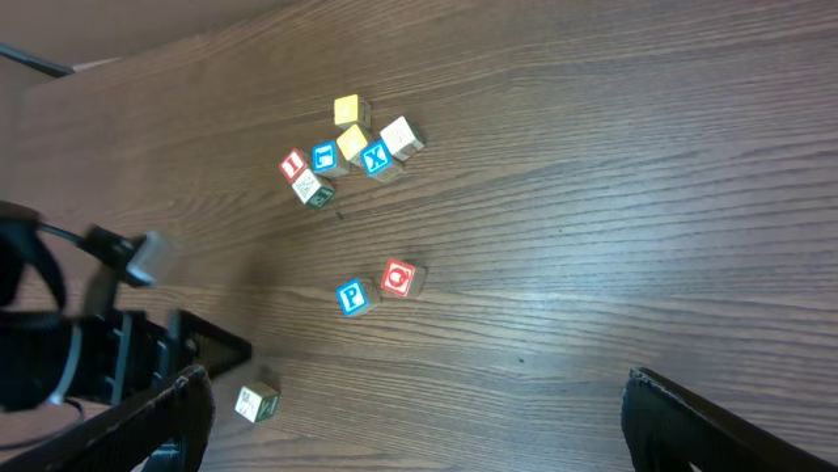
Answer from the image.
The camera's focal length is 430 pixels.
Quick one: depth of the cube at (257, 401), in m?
Approx. 0.461 m.
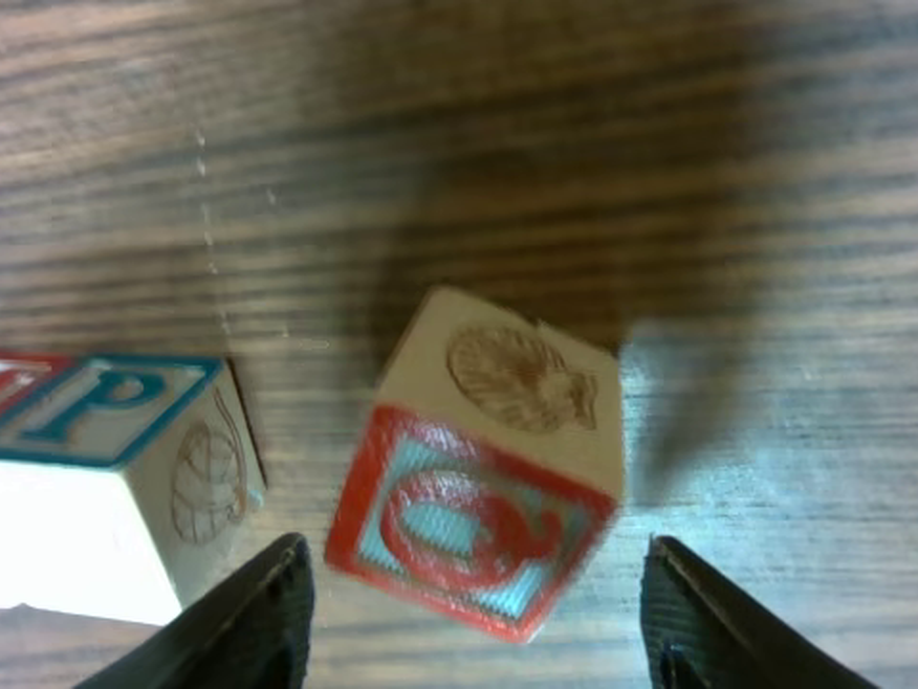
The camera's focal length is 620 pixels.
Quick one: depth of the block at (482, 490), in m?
Approx. 0.072 m.
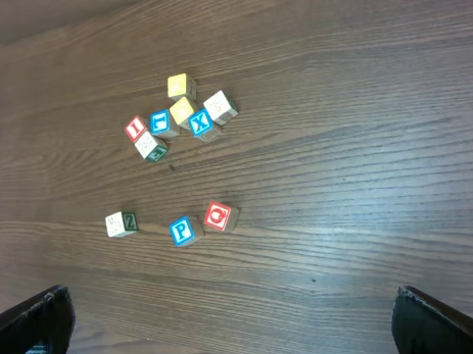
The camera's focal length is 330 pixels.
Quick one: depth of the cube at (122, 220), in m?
Approx. 0.472 m.
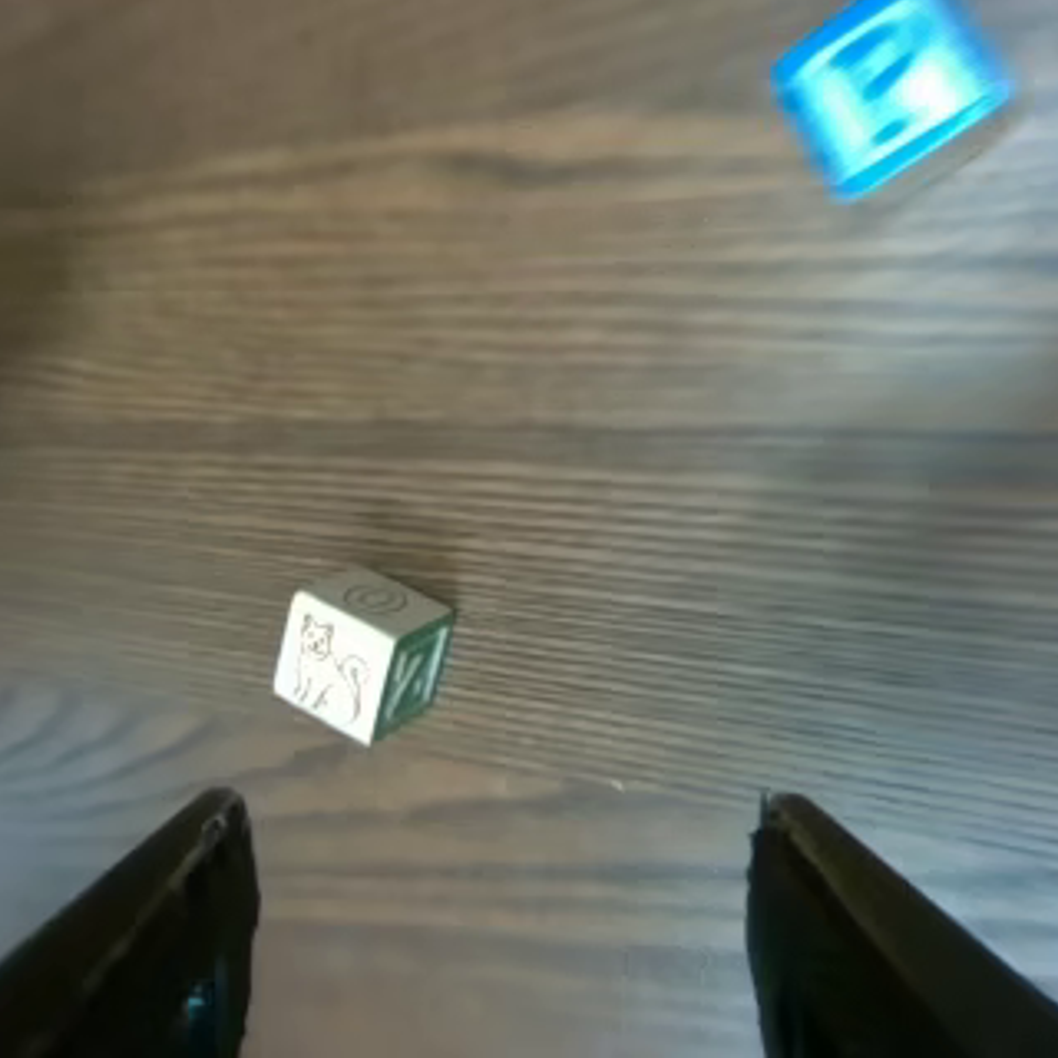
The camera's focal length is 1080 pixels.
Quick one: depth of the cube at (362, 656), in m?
Approx. 0.255 m.
